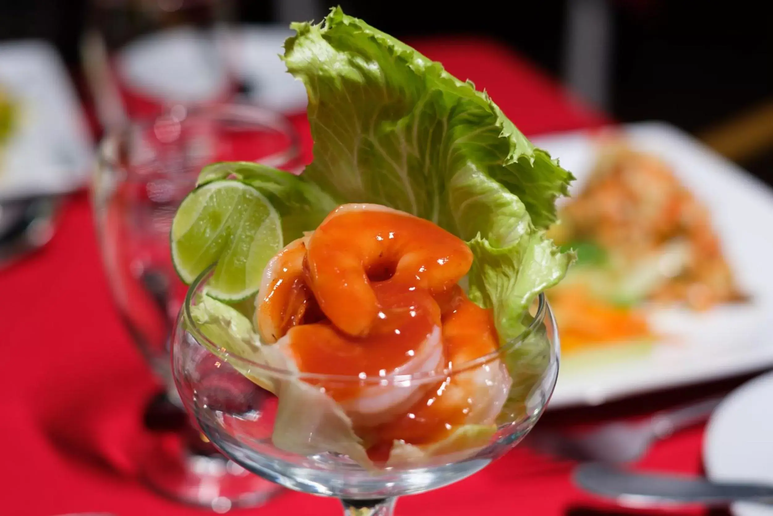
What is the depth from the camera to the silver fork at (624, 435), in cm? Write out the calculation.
Opposite edges: (527, 440), (719, 404)
Physical span across the view ≈ 6.6 cm
Apparent span = √((719 - 527)² + (440 - 404)²) = 195 px
Focal length ≈ 1880 px
Distance = focal length × physical span / apparent span = 1880 × 6.6 / 195 = 63.6 cm
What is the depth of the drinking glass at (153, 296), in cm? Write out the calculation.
Opposite edges: (199, 106), (176, 501)
Physical span across the view ≈ 13.6 cm
Apparent span = √((199 - 176)² + (501 - 106)²) = 396 px
Distance = focal length × physical span / apparent span = 1880 × 13.6 / 396 = 64.6 cm
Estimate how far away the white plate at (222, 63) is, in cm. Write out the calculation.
Opposite edges: (123, 80), (299, 81)
Physical span across the view ≈ 15.5 cm
Apparent span = √((299 - 123)² + (81 - 80)²) = 176 px
Distance = focal length × physical span / apparent span = 1880 × 15.5 / 176 = 165.6 cm
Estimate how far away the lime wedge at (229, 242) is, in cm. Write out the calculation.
Opposite edges: (226, 179), (226, 300)
Physical span across the view ≈ 3.3 cm
Apparent span = 300 - 179 = 121 px
Distance = focal length × physical span / apparent span = 1880 × 3.3 / 121 = 51.3 cm
